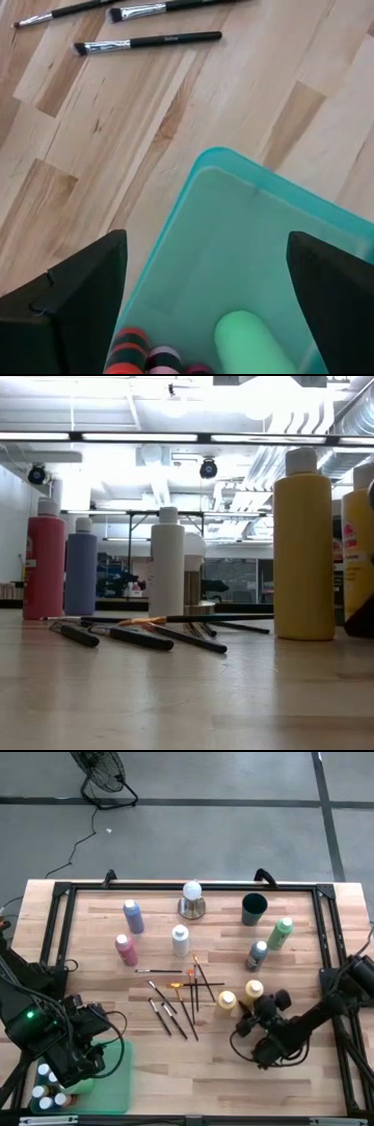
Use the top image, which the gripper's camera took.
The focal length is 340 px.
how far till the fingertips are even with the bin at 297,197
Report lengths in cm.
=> 19.4 centimetres
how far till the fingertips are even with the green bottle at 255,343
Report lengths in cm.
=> 10.1 centimetres
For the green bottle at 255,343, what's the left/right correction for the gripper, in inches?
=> right: 2.0 inches
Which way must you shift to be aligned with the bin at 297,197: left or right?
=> right
